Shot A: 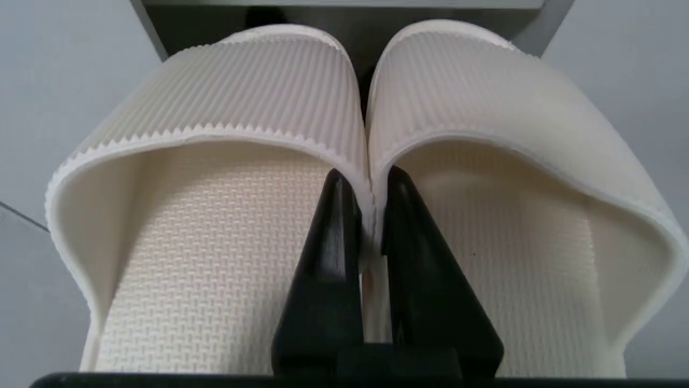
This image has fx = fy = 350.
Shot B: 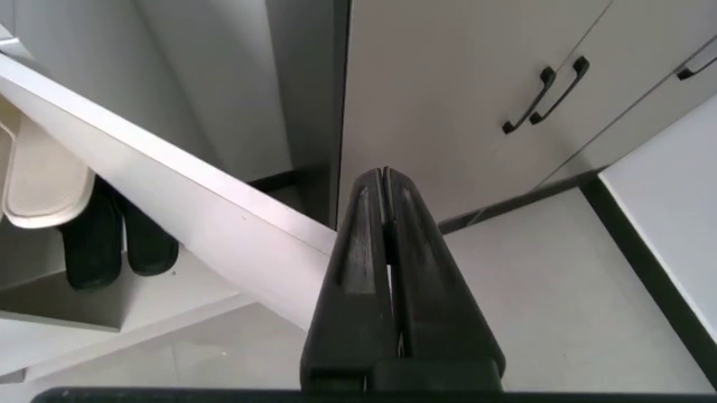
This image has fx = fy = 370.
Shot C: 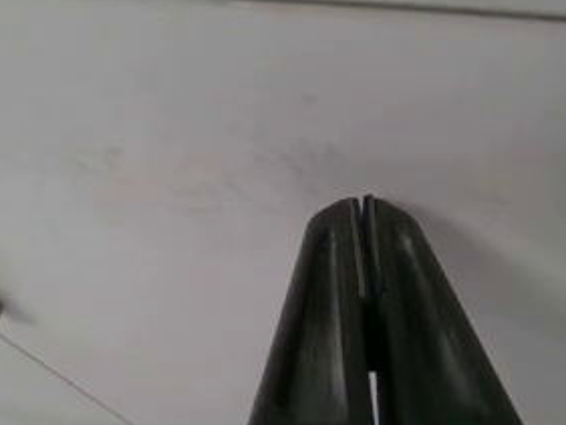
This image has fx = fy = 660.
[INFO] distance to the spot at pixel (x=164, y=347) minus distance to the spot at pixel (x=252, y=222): 4 inches
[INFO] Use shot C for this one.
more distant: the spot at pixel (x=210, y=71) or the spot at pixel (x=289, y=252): the spot at pixel (x=289, y=252)
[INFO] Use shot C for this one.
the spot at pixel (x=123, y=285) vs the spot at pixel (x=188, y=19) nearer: the spot at pixel (x=188, y=19)
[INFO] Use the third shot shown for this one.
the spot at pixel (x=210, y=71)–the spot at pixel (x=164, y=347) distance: 7 inches
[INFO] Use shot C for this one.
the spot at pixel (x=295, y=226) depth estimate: 6 inches
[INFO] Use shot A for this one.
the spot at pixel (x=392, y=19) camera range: 11 inches
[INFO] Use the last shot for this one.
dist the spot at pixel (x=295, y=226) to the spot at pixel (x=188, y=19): 2 inches
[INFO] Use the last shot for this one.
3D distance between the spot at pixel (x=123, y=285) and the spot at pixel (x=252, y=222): 3 inches
